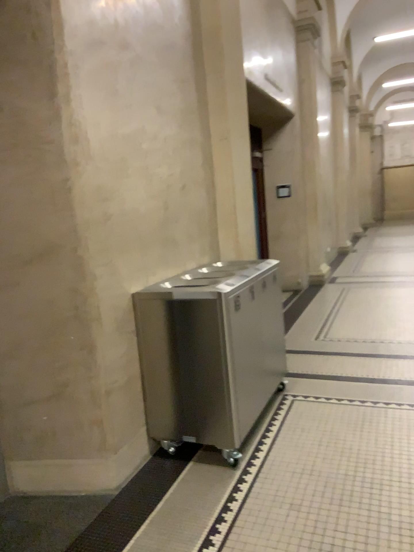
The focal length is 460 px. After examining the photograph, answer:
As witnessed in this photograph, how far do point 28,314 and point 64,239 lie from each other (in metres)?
0.44

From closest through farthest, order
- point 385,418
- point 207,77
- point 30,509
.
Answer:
point 30,509
point 385,418
point 207,77

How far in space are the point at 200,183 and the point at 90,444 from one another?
210 cm

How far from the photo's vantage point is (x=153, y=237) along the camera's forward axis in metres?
2.93

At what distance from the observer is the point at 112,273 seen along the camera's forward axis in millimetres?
2502

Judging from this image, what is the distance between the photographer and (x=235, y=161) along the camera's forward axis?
398 centimetres

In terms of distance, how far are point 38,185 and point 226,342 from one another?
4.10 feet

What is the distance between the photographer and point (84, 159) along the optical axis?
7.51 ft

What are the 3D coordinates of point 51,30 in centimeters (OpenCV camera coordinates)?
(-72, -113, 214)

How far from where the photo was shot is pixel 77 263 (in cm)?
229

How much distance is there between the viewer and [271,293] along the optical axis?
3.19 meters

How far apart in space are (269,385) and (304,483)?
89 cm

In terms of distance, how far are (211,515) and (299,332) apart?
9.71 feet

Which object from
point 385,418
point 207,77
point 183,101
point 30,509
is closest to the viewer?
point 30,509

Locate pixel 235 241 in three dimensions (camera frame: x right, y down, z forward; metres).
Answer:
(0.24, -0.29, 4.05)

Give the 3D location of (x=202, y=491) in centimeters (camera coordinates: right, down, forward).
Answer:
(-3, 112, 239)

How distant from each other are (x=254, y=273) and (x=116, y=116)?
4.03 feet

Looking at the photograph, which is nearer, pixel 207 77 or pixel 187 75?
pixel 187 75

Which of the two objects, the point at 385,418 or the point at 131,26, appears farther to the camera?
the point at 385,418

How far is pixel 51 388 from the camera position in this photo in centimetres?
242

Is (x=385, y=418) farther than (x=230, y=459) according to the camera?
Yes

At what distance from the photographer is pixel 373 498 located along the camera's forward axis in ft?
7.30

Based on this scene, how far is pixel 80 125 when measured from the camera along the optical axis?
7.43 feet
